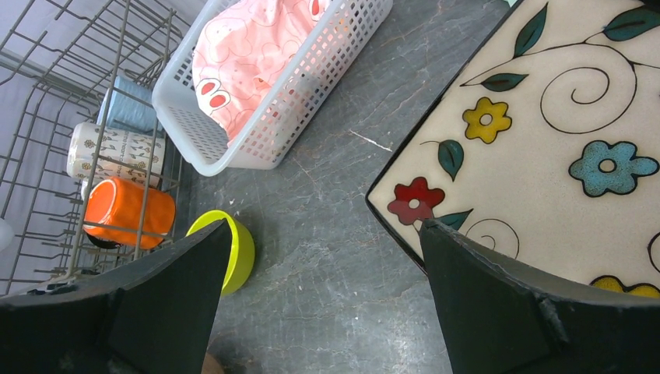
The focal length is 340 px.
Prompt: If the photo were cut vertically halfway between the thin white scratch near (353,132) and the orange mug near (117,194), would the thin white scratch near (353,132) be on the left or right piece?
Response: right

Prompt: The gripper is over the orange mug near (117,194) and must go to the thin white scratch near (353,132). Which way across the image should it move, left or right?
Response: right

